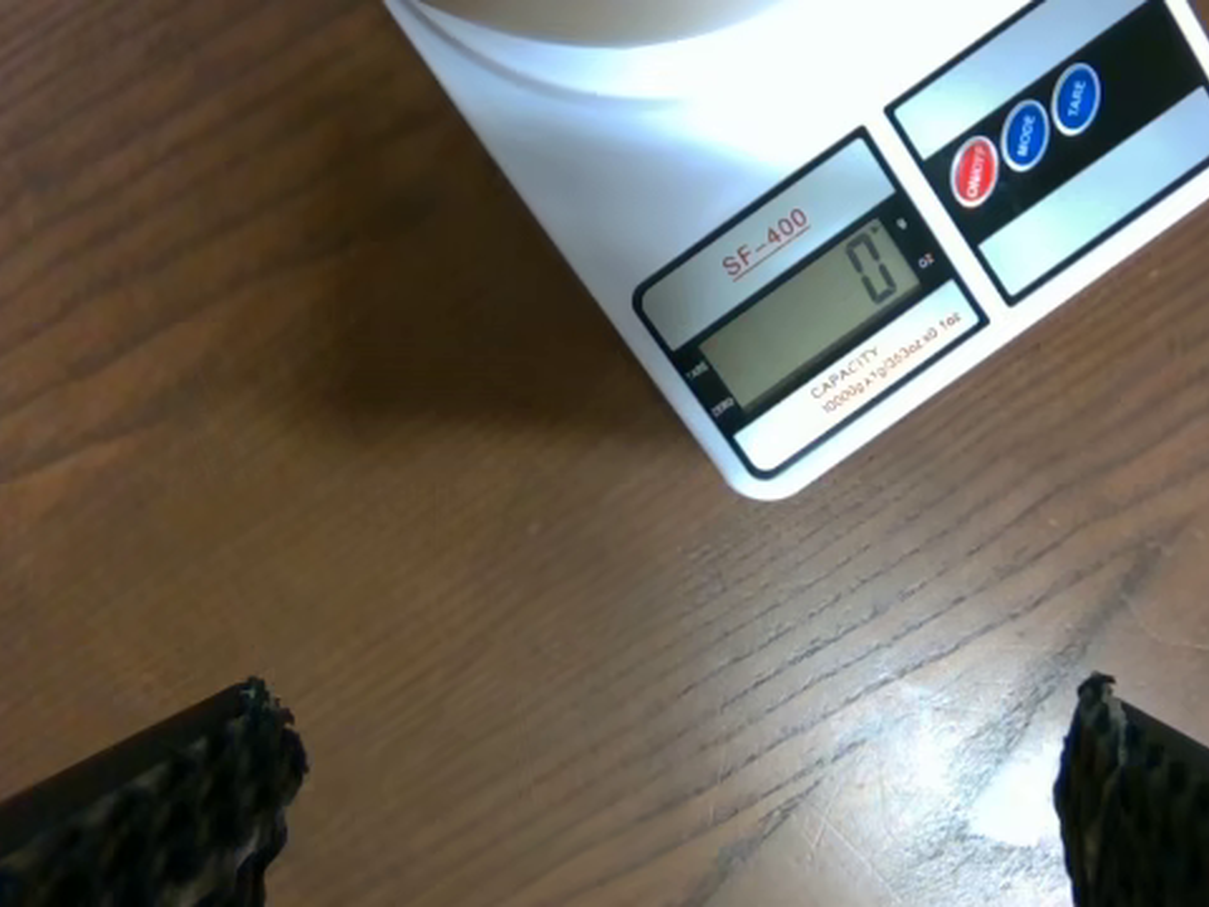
Edge to edge, how wide is the display at (855, 285)?
A) 3.9 centimetres
B) 0.4 centimetres
C) 0.9 centimetres
D) 1.9 centimetres
-> D) 1.9 centimetres
Find the real distance, not the image one, between the scale at (832, 185) and the red button at (976, 165).
A) 3.4 centimetres
B) 5.2 centimetres
C) 2.3 centimetres
D) 1.5 centimetres
-> A) 3.4 centimetres
What is the length of the display at (855, 285) at its widest or tallest, whichever is longer?
A) 3.4 centimetres
B) 5.2 centimetres
C) 2.2 centimetres
-> B) 5.2 centimetres
